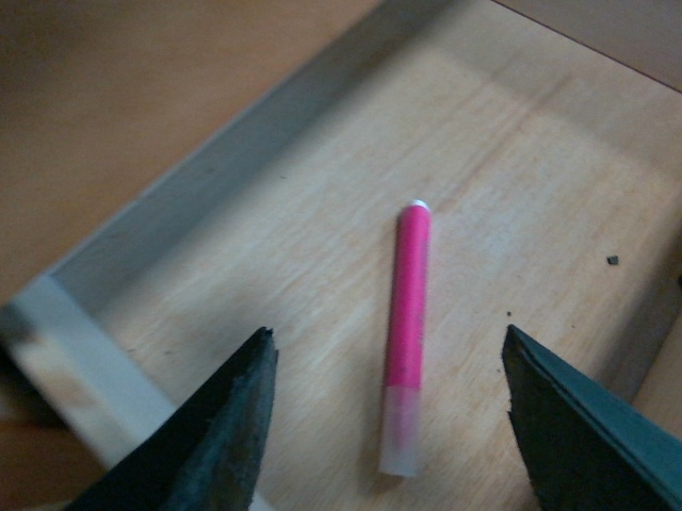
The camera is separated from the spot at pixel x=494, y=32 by 294 mm.
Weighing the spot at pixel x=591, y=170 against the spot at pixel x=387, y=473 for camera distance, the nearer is the spot at pixel x=387, y=473.
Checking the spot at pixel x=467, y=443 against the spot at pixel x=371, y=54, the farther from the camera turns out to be the spot at pixel x=371, y=54.
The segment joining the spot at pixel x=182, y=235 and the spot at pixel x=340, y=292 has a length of 89 mm.
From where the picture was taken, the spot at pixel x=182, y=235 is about 224 mm away.
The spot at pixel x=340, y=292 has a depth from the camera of 213 mm.
